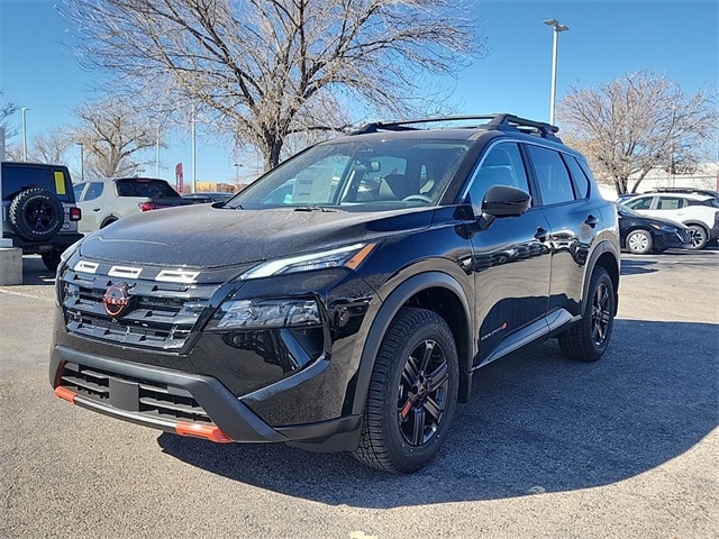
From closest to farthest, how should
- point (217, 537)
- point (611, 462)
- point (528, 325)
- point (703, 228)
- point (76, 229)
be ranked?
point (217, 537), point (611, 462), point (528, 325), point (76, 229), point (703, 228)

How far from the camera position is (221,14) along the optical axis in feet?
37.9

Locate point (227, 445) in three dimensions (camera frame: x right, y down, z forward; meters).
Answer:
(-0.72, 0.95, 3.44)

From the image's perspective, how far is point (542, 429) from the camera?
12.6 ft

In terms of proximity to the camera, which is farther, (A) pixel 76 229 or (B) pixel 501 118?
(A) pixel 76 229

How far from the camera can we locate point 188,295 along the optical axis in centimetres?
261

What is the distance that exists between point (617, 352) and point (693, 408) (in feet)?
5.24

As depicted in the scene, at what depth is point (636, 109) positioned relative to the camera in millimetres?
30938

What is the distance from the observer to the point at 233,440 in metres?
2.63

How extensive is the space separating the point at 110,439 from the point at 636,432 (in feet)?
10.0

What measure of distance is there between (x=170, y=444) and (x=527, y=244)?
97.5 inches

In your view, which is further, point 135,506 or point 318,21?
point 318,21

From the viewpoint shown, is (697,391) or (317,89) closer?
(697,391)

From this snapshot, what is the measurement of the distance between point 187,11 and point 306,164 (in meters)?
8.47

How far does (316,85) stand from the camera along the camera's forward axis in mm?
11867

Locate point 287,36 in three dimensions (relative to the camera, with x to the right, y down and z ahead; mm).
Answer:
(-1359, -4373, 11867)

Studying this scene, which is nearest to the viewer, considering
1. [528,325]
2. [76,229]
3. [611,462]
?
[611,462]

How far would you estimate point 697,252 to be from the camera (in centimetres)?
1791

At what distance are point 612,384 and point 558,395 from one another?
0.59 m

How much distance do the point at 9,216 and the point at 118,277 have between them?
7.83 m

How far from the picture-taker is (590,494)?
9.85 ft

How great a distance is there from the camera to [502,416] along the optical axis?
405cm

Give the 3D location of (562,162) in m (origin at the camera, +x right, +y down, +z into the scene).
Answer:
(1.67, -0.88, 5.21)
